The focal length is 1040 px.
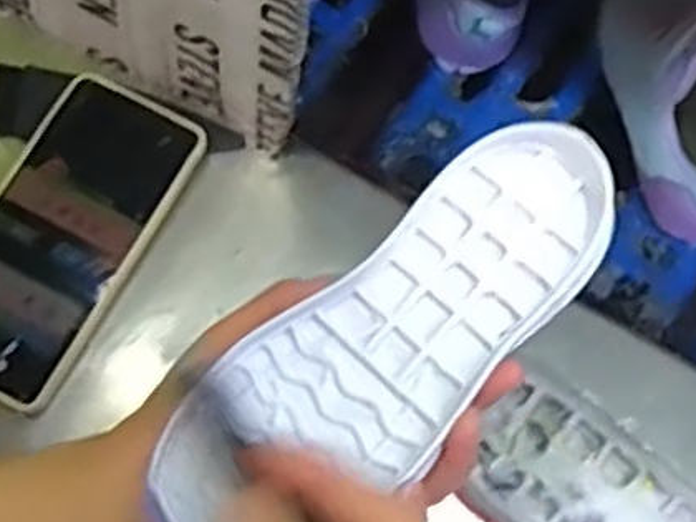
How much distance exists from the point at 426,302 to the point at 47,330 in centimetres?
21.8

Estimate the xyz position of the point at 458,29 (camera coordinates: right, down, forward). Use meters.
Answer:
(0.064, -0.134, 0.593)

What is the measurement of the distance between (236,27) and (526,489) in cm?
25.6

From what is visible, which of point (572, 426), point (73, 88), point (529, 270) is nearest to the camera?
point (529, 270)

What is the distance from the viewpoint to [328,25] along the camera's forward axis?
2.107 ft

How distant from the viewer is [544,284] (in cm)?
39.7

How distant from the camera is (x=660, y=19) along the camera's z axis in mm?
593

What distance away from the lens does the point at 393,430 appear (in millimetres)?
391

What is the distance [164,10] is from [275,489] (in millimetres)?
279

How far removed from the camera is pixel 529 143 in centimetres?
40.5

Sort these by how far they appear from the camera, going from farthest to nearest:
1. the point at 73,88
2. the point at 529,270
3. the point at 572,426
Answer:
the point at 73,88, the point at 572,426, the point at 529,270

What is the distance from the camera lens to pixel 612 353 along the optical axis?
0.535m

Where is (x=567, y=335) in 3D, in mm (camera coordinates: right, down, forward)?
(113, 38, 535)

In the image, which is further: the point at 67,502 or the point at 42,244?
the point at 42,244

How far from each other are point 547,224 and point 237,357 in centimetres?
13.0

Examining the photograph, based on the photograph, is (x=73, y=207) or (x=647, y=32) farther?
(x=647, y=32)

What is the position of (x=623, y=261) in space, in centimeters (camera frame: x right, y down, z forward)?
(15.8, 0.0, 59.1)

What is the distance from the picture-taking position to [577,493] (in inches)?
19.35

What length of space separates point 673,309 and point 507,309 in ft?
0.719

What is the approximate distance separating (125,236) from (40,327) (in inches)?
2.41

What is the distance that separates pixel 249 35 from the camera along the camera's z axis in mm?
485

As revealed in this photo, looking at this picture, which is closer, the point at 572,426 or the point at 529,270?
the point at 529,270

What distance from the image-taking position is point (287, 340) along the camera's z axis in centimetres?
40.4
